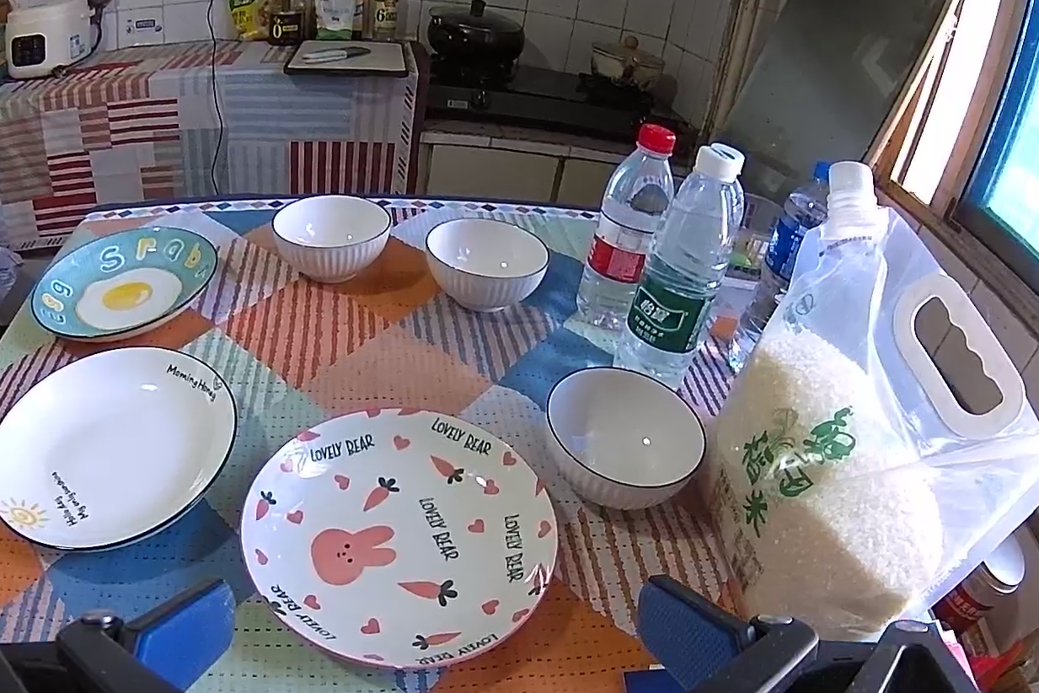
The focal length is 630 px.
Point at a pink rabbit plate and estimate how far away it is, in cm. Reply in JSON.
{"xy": [398, 536], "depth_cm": 41.3}
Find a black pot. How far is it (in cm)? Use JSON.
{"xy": [478, 34], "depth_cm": 134.2}
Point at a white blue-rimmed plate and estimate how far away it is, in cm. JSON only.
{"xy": [113, 445], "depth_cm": 44.3}
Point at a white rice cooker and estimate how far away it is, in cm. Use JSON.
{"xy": [47, 38], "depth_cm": 115.4}
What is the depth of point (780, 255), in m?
0.486
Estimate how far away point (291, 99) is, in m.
1.258
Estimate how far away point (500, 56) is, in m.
1.404
